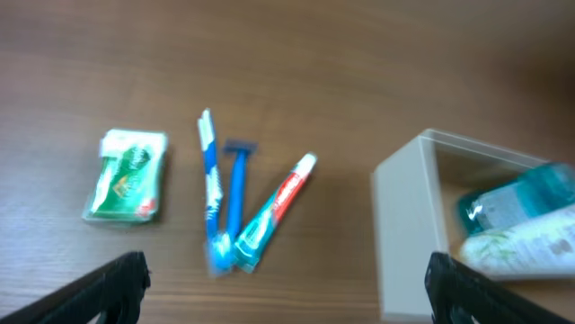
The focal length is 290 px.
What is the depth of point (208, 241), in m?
0.30
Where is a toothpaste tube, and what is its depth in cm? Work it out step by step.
Pixel: (250, 244)
Endpoints: (238, 266), (300, 160)
Size in pixels = √((300 - 238)² + (266 - 160)²) = 123 px
Physical size ≈ 13.7 cm
Depth = focal length × physical size / size in pixels = 290 × 13.7 / 123 = 32.3 cm
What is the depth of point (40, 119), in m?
0.30
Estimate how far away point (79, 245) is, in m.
0.27
